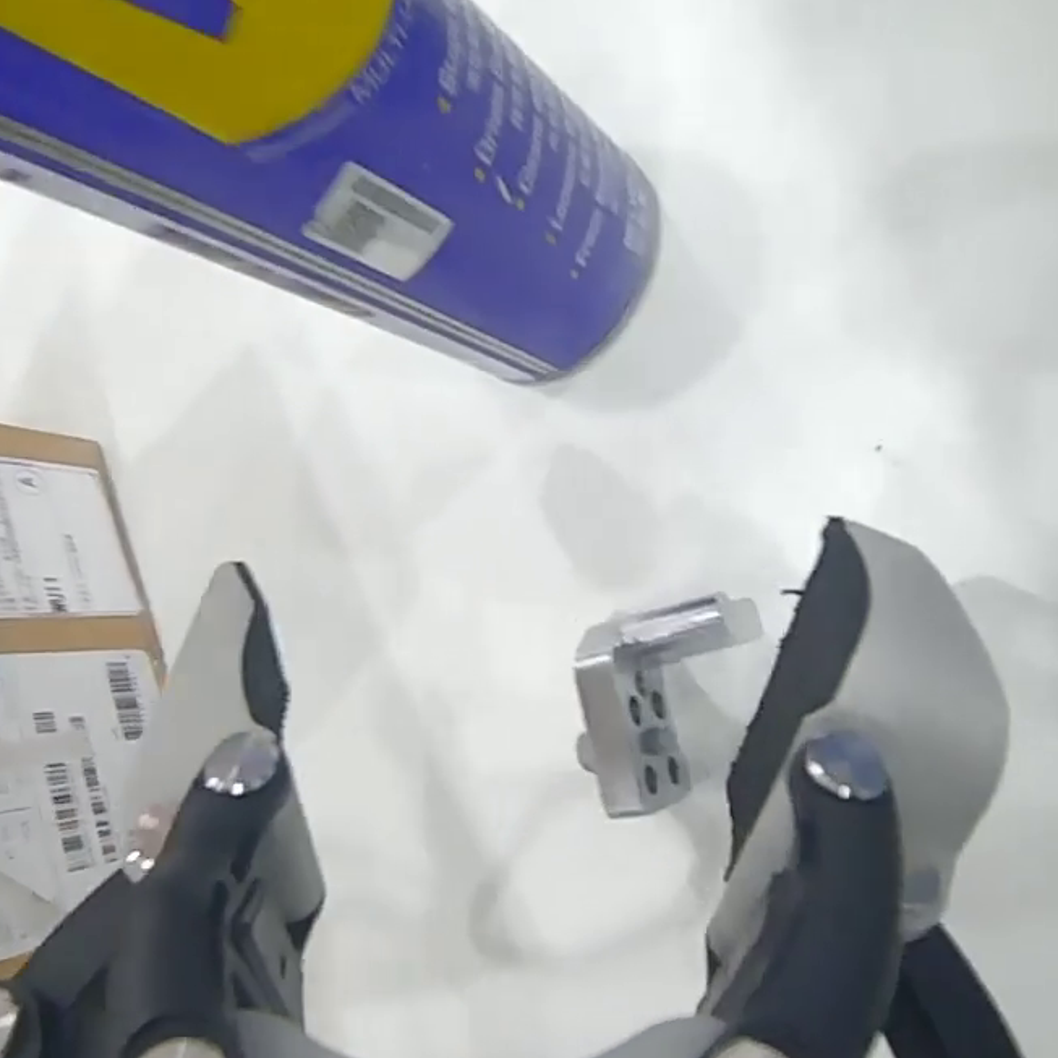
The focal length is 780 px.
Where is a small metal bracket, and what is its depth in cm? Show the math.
Location: (640, 712)
Edges: (601, 797), (684, 603)
Span in the image = sqrt((684 - 601)^2 + (797 - 603)^2) = 211 px
True span: about 4.5 cm
Depth = focal length * true span / span in the image = 780 * 4.5 / 211 = 16.6 cm
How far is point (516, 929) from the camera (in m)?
0.201
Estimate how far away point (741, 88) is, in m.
0.183
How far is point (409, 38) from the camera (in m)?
0.121
